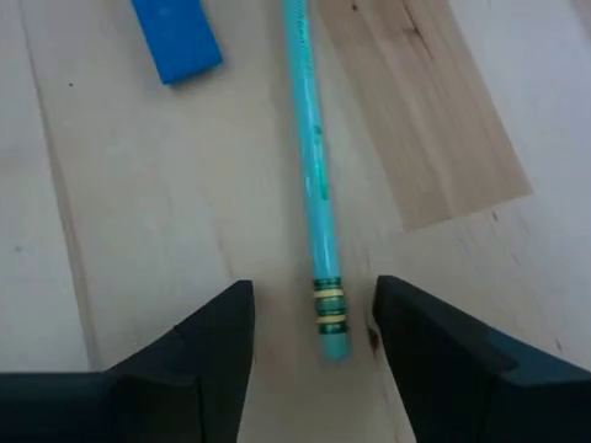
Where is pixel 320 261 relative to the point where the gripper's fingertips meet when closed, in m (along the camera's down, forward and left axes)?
(-0.011, -0.014, -0.001)

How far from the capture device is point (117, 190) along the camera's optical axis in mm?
100

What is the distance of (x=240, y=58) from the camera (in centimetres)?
10.6

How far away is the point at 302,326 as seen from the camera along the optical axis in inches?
3.77

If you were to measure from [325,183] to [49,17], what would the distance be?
0.090m

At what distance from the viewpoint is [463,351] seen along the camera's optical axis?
6.3 centimetres

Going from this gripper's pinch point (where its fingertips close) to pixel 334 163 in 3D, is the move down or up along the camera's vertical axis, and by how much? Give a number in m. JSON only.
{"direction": "up", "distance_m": 0.035}

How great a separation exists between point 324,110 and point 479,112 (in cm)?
4.0

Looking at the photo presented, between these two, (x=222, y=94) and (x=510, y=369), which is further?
(x=222, y=94)

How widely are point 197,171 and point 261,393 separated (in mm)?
57

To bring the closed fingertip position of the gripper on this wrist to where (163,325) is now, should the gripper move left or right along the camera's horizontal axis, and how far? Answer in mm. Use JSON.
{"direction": "left", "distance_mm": 38}

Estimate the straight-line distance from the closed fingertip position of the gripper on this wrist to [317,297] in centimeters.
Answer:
1.4

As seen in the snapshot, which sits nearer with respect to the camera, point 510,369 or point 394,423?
point 510,369

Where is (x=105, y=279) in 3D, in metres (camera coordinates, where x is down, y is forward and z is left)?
(0.015, 0.097, 0.047)

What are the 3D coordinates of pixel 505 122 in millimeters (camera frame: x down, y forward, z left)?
(-25, 103, -53)

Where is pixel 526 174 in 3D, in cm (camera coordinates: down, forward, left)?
(-1.2, 10.1, -5.7)

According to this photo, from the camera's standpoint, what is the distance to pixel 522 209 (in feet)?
0.328

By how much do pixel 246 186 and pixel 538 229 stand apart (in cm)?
7.2

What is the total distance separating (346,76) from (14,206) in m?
0.093

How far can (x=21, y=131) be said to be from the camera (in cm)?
10.3

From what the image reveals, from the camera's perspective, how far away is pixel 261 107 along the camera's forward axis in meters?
0.104

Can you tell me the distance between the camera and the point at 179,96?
10.4cm

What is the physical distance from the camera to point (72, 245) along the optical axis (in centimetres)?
9.8

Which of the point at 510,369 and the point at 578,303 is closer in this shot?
the point at 510,369

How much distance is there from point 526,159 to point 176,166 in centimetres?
8.8
